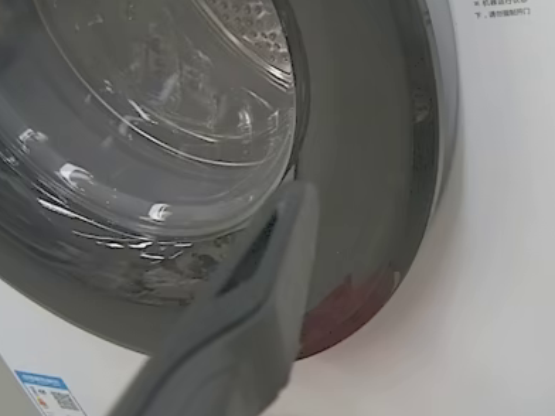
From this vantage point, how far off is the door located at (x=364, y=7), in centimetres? 30.3 centimetres
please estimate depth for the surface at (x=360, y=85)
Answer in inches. 13.0 inches
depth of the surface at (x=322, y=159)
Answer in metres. 0.376 metres
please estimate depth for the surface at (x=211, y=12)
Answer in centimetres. 43.2 centimetres
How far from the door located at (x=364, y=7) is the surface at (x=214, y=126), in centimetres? 20.7 centimetres
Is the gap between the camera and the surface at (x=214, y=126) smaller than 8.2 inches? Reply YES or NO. NO
